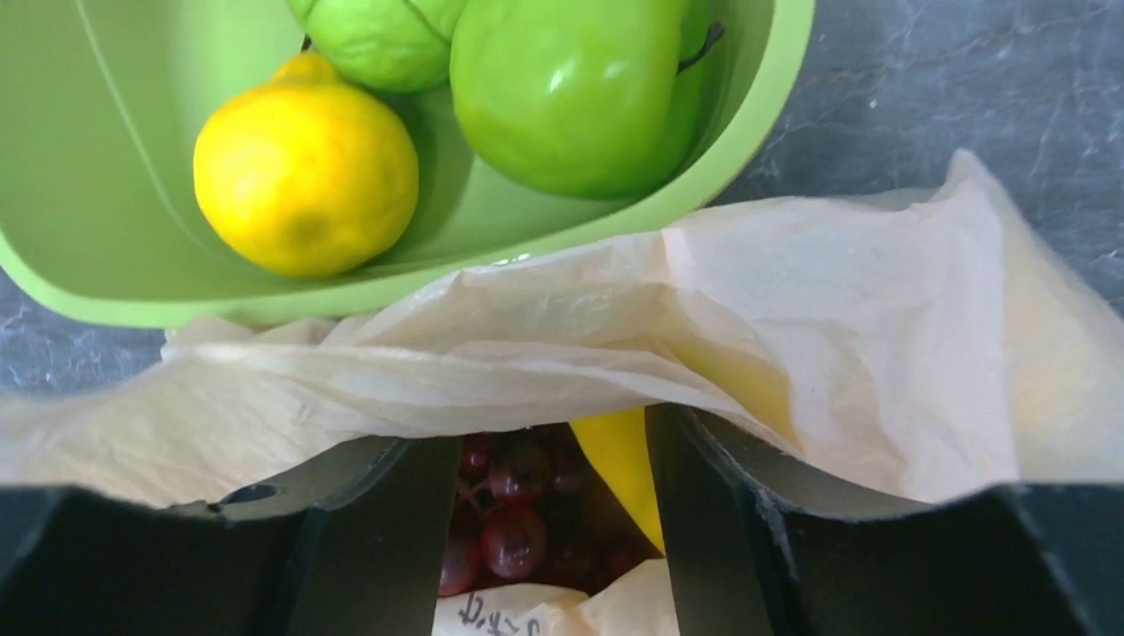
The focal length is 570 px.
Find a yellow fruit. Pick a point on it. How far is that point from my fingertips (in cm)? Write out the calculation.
Where the fingertips would meet: pixel (554, 386), depth ≈ 14.9 cm
Yellow fruit: pixel (306, 155), depth ≈ 18.1 cm
Forward = object depth - fingertip depth = 18.1 - 14.9 = 3.2 cm
Right of the fingertips ≈ -7.9 cm
Down from the fingertips ≈ -6.9 cm
Straight-line distance = √(forward² + right² + down²) = √(3.2² + (-7.9)² + (-6.9)²) = 11.0 cm
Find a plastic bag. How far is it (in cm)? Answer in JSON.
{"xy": [891, 338], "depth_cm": 14.9}
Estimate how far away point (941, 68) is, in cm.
18.8
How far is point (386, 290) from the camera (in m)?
0.15
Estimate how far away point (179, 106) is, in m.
0.26
